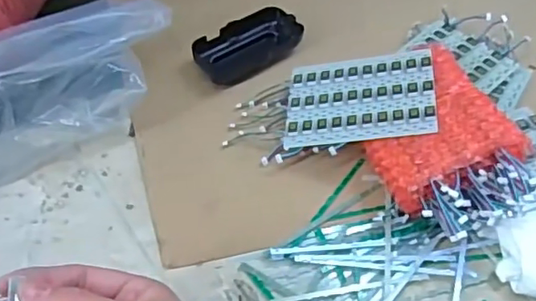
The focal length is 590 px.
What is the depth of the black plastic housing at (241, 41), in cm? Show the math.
Edges: (200, 68), (296, 19)
Actual size ≈ 10.7 cm
Apparent size = √((296 − 200)² + (68 − 19)²) = 108 px
Distance from the camera = focal length × actual size / apparent size = 590 × 10.7 / 108 = 58.5 cm
